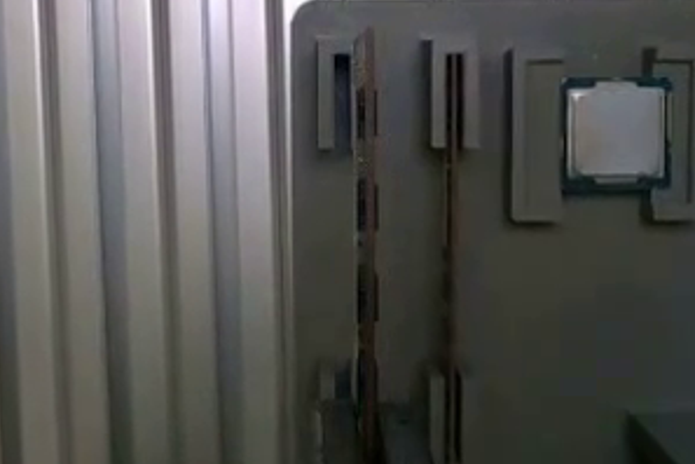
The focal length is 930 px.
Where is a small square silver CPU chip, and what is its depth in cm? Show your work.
Location: (611, 116)
Edge pixels: (616, 80), (616, 188)
Span in pixels = 188 - 80 = 108 px
True span ~ 3.5 cm
Distance = focal length * true span / span in pixels = 930 * 3.5 / 108 = 30.1 cm
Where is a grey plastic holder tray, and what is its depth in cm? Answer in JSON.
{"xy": [607, 308], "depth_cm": 31.8}
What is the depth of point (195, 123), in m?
0.323
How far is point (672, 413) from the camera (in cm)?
31.9
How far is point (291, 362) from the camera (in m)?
0.323
